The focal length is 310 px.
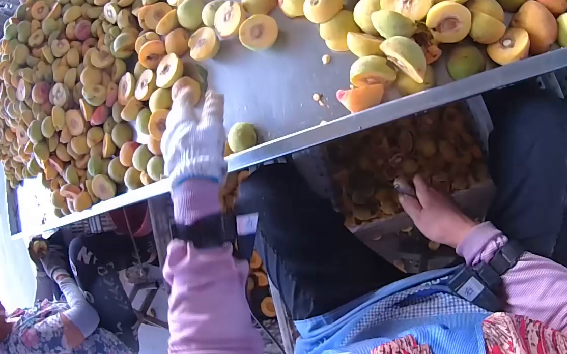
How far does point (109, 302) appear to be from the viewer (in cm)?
81.0

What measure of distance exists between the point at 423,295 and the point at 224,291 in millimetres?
227

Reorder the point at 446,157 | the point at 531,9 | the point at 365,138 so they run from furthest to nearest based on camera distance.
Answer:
the point at 365,138
the point at 446,157
the point at 531,9

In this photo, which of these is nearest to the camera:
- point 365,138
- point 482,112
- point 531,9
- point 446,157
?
point 531,9

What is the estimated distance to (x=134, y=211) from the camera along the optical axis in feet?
2.99

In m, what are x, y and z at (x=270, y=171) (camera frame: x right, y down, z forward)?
(-0.021, -0.008, 0.514)

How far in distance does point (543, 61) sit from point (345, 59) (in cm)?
27.4

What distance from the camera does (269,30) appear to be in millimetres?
442

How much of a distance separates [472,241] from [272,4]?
461 mm

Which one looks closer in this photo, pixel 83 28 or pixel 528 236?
pixel 528 236

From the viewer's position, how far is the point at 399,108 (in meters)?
0.34

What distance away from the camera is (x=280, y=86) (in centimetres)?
46.3

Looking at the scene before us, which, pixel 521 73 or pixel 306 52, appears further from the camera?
pixel 306 52

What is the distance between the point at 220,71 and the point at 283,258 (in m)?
0.33

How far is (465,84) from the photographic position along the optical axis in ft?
0.96

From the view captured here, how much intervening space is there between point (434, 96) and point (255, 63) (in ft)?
0.96

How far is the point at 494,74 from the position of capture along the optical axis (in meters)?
0.28

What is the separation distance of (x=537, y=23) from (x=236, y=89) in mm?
465

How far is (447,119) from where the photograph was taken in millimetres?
547

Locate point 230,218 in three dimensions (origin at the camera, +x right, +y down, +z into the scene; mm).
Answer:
(-60, 47, 349)

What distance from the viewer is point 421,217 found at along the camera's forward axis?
0.37 metres

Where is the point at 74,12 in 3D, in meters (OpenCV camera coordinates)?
(-0.618, -0.458, 0.661)

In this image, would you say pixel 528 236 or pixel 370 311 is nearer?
pixel 528 236
